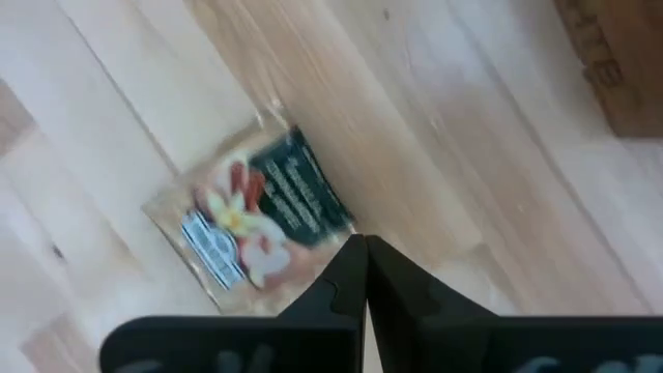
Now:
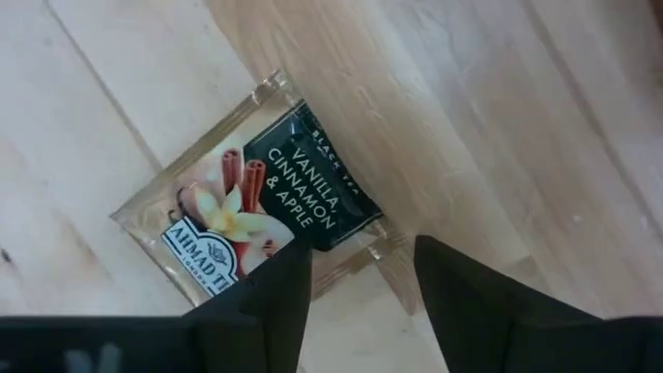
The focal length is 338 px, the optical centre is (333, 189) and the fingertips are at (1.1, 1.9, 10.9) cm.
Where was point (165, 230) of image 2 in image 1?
[183, 224]
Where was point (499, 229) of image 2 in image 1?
[458, 221]
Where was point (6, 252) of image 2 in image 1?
[55, 245]
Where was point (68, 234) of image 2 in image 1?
[108, 227]
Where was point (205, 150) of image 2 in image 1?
[217, 161]
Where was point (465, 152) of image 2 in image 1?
[428, 158]
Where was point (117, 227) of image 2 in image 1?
[147, 219]
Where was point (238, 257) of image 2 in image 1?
[239, 248]
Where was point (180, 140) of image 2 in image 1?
[195, 150]
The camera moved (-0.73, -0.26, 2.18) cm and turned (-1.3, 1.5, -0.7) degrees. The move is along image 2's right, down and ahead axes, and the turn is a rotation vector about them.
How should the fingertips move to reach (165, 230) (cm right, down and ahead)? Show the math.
Same point in image 1: (183, 224)
Lens distortion: small
With the camera's turn undone = (183, 224) rotated by (1.3, -1.5, 0.7) degrees = (172, 215)
Disparity in y = 215 - 230 = -15 px
Pixels from centre = 215 - 189 = 26 px
Depth = (focal length · move down - pixels from centre · move ahead) / disparity = (338 · (-0.26) - 26 · 2.18) / (-15) = (-87.88 - 56.68) / (-15) = -144.56 / (-15) = 9.6 cm
Right of the camera = (x - centre x) · depth / focal length = (165 - 333) · 9.6 / 338 = -4.8 cm
Down from the camera = (y - centre y) · depth / focal length = (230 - 189) · 9.6 / 338 = 1.2 cm
From the fingertips = (right, down, depth) - fingertips = (-4.8, 1.2, 9.6) - (1.1, 1.9, 10.9) = (-5.9, -0.7, -1.3) cm
Is that point where the fingertips would close? no
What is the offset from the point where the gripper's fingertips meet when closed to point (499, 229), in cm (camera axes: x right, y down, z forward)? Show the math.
Same point in image 1: (458, 221)
Lens distortion: small
With the camera's turn undone = (458, 221) rotated by (1.3, -1.5, 0.7) degrees = (447, 214)
Disparity in x = 447 - 499 = -52 px
Pixels from centre = 447 - 333 = 114 px
Depth = (focal length · move right - pixels from centre · move ahead) / disparity = (338 · (-0.73) - 114 · 2.18) / (-52) = (-246.74 - 248.52) / (-52) = -495.26 / (-52) = 9.5 cm
Right of the camera = (x - centre x) · depth / focal length = (499 - 333) · 9.5 / 338 = 4.7 cm
Down from the camera = (y - centre y) · depth / focal length = (229 - 189) · 9.5 / 338 = 1.1 cm
From the fingertips = (right, down, depth) - fingertips = (4.7, 1.1, 9.5) - (1.1, 1.9, 10.9) = (3.6, -0.8, -1.4) cm
Is that point where the fingertips would close? maybe
